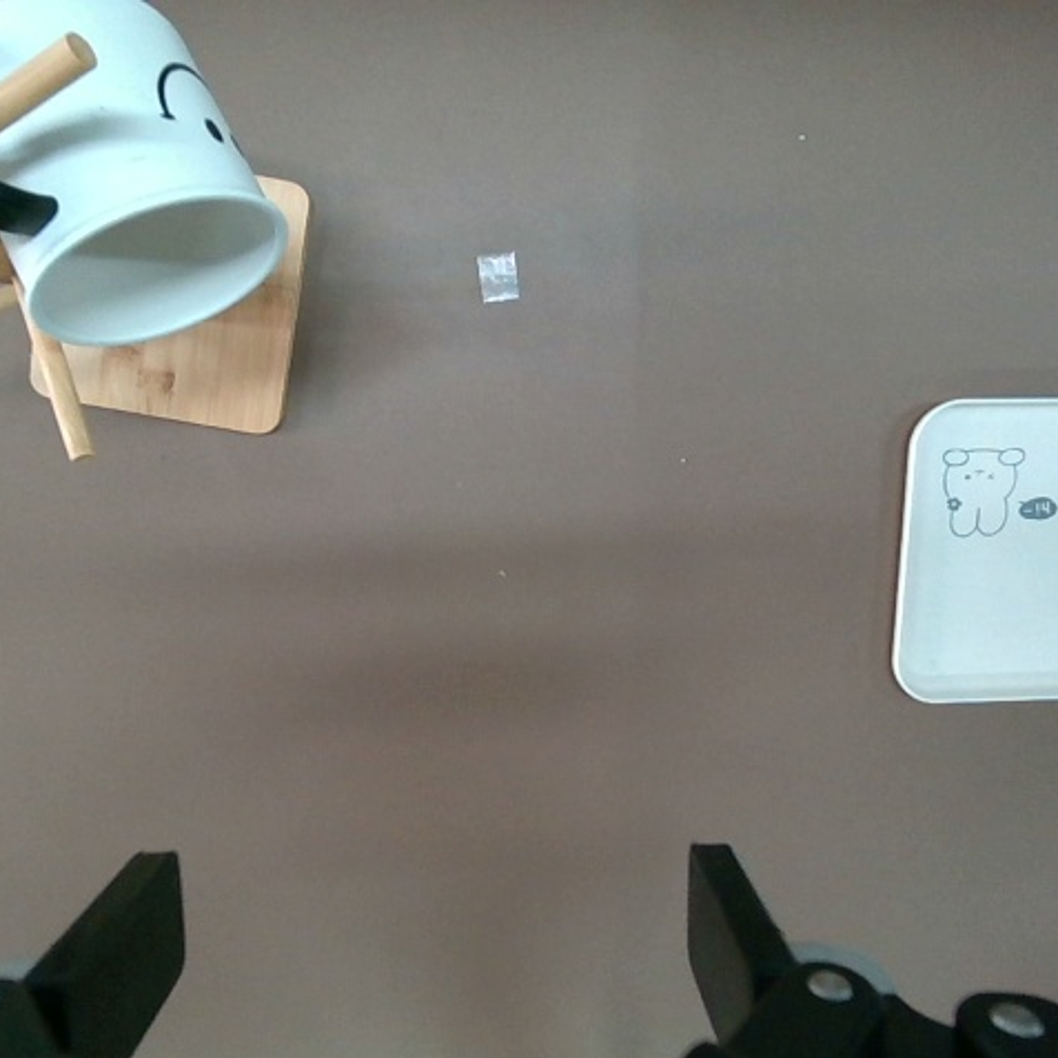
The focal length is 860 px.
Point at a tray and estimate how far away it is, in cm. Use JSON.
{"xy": [1048, 575], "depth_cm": 61.3}
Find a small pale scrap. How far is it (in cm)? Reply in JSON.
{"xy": [495, 267], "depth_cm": 55.6}
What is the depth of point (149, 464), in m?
0.568
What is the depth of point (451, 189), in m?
0.545
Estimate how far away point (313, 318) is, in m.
0.556
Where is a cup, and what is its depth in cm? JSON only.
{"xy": [129, 211], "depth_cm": 26.3}
